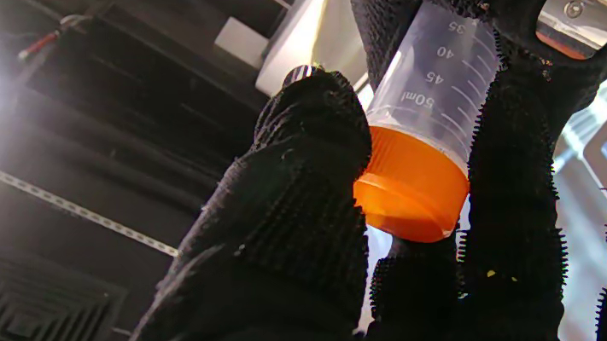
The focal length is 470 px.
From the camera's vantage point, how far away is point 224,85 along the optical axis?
14.143 feet

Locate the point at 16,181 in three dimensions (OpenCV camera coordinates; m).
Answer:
(-1.509, 0.069, 2.828)

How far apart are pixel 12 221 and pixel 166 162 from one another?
1.245m

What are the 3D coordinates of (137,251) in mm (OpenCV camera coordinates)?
(-910, 464, 2813)

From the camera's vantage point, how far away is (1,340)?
2.020 metres

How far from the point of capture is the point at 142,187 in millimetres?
3371

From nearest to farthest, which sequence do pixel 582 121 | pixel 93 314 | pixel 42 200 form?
pixel 582 121
pixel 93 314
pixel 42 200

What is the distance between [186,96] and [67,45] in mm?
892

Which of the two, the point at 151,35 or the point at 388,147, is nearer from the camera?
the point at 388,147

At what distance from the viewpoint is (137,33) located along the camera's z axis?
4.150 metres

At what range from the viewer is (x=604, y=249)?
0.623m

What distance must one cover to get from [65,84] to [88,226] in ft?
4.899

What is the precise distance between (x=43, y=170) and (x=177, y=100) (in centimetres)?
146.6

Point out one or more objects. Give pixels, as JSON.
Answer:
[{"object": "orange cap", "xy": [409, 188]}, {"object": "clear graduated test tube", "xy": [434, 78]}]

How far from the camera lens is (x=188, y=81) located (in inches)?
165.82

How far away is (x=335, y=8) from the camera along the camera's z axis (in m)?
2.355

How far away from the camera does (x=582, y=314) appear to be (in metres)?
0.605

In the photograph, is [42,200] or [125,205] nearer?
[42,200]
